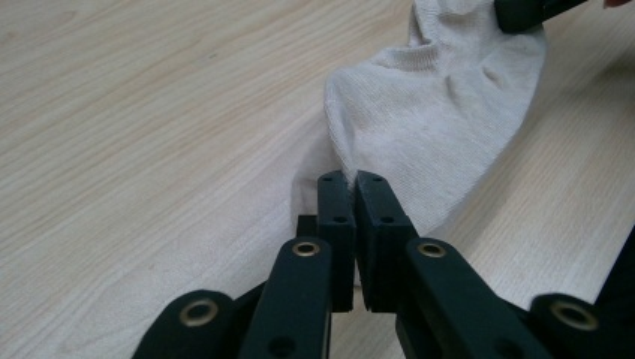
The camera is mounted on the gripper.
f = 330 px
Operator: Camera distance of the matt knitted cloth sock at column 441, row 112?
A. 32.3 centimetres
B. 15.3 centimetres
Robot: B. 15.3 centimetres
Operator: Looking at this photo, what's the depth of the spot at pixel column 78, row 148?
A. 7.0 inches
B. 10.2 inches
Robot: A. 7.0 inches
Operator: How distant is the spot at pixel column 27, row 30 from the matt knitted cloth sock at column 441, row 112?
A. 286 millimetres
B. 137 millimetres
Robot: A. 286 millimetres
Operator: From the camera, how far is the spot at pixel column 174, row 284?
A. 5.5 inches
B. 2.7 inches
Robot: A. 5.5 inches
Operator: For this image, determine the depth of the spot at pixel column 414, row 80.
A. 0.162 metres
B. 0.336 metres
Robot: A. 0.162 metres
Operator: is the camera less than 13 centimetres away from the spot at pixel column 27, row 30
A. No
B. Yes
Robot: A. No
